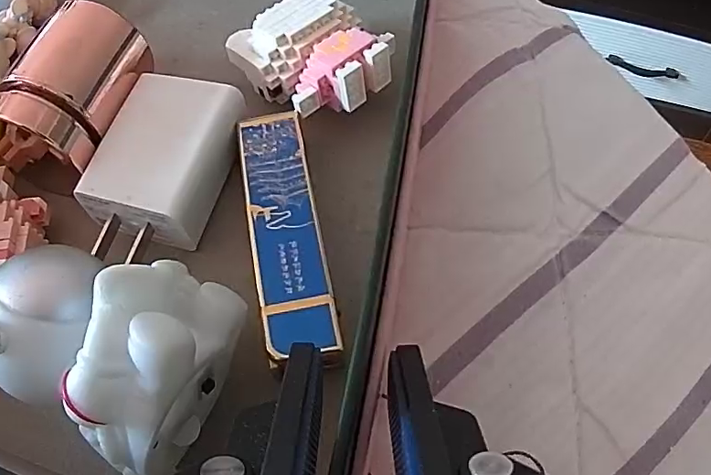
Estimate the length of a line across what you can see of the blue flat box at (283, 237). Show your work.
True size ≈ 2.0 cm
Edge pixels: (250, 244), (320, 230)
Size in pixels = √((320 - 250)² + (244 - 230)²) = 71 px
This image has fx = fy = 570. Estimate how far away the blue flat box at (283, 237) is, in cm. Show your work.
Depth = focal length · true size / size in pixels = 570 · 2.0 / 71 = 16.1 cm
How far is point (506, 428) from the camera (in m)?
0.14
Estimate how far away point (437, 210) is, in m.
0.17
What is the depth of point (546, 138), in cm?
18.5
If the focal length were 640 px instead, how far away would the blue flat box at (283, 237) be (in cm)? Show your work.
Depth = focal length · true size / size in pixels = 640 · 2.0 / 71 = 18.0 cm
